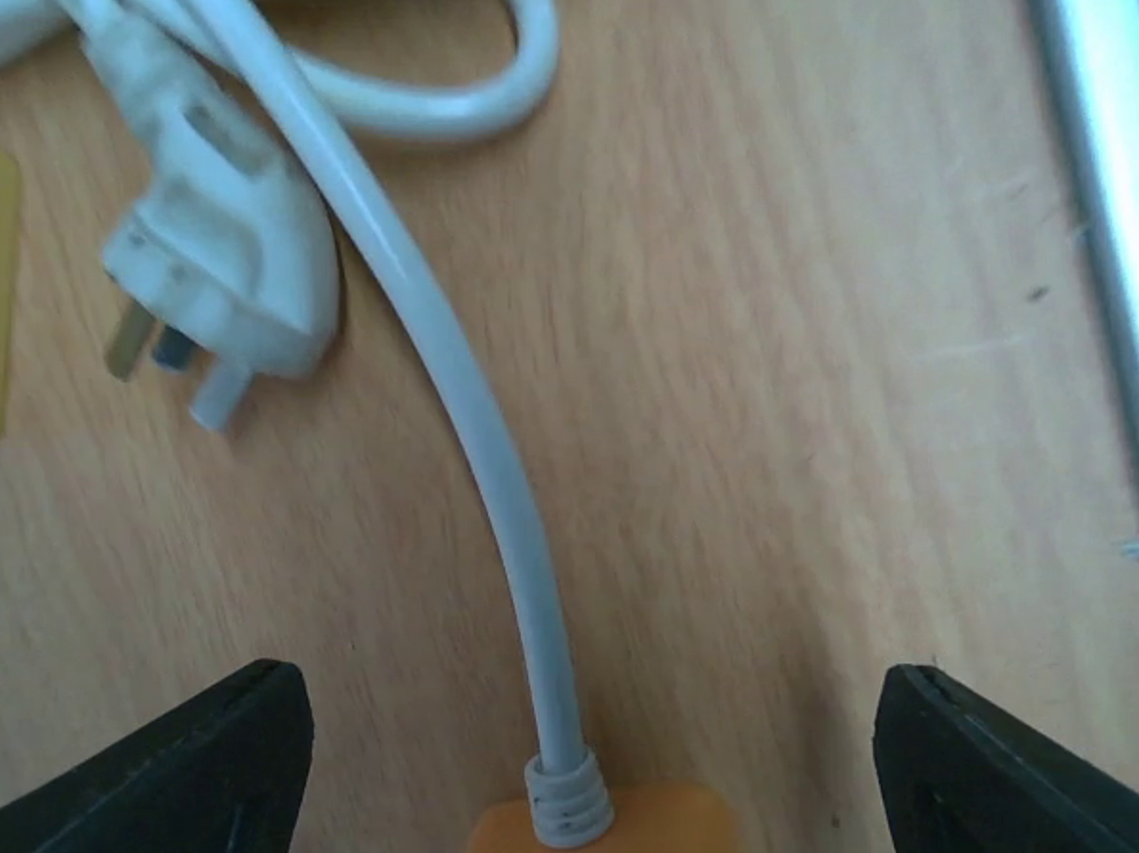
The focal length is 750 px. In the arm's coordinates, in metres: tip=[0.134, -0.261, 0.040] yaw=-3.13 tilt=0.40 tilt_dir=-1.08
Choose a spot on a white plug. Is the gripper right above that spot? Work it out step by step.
White plug: at (224, 257)
Going straight down, the gripper lands at: (633, 613)
Error right in the image ~ -0.055 m
Error up in the image ~ 0.058 m
Image right, in the arm's axes = (cos(yaw), sin(yaw)) = (cos(-3.13), sin(-3.13)) = (-1.000, -0.012)
Image up, in the arm's axes = (-sin(yaw), cos(yaw)) = (0.012, -1.000)
Move = error right * image right + error up * image up = -0.055 * (-1.000, -0.012) + 0.058 * (0.012, -1.000) = (0.056, -0.057) m
New position = tip + move = (0.134, -0.261) + (0.056, -0.057) = (0.190, -0.318) m
Length of the move = sqrt(0.056**2 + (-0.057)**2) = 0.080 m
Lined up (within 0.02 m)? 0.080 >= 0.02, so no
